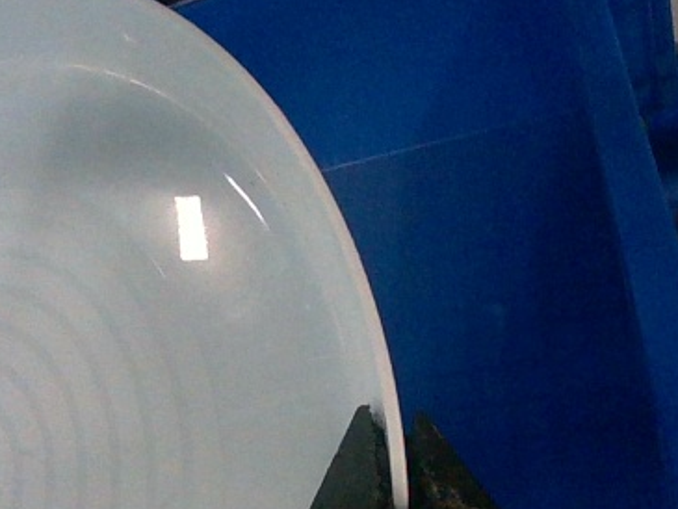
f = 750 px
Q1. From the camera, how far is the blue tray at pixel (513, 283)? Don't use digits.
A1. Forty-four centimetres

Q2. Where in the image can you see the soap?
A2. Not in the image

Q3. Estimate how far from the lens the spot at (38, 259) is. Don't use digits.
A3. Fourteen centimetres

